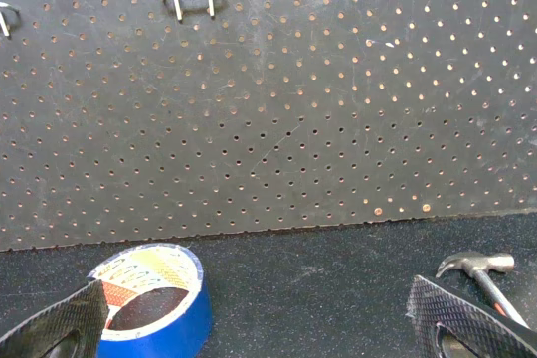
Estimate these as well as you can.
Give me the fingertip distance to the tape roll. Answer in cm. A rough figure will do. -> ~21 cm.
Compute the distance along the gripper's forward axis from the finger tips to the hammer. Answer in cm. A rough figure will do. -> ~14 cm.
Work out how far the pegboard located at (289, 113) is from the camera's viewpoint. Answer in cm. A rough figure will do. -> ~31 cm.
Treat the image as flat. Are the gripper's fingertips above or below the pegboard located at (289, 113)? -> Below.
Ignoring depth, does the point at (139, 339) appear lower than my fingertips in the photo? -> Yes.
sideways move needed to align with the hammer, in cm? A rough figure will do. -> Right 18 cm.
